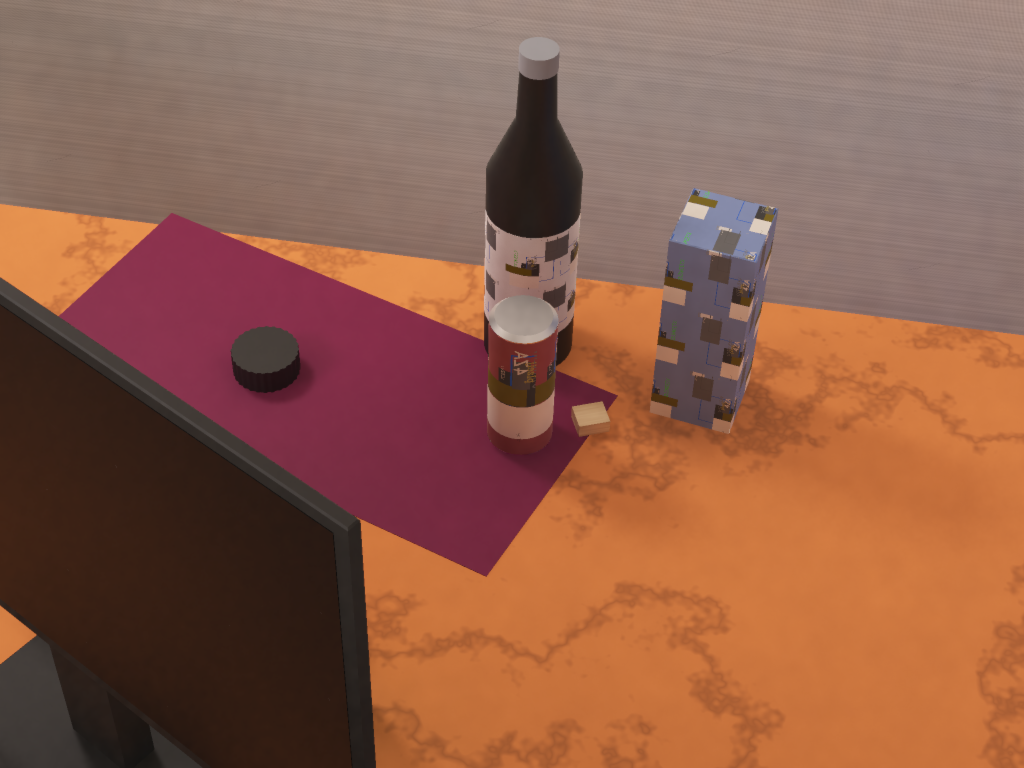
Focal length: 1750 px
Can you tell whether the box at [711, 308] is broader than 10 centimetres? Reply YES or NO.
NO
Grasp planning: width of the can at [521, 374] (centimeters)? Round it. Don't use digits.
Five centimetres
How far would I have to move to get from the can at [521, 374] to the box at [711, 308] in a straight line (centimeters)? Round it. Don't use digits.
Fifteen centimetres
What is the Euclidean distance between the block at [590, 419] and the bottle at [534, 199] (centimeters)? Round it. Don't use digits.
Nineteen centimetres
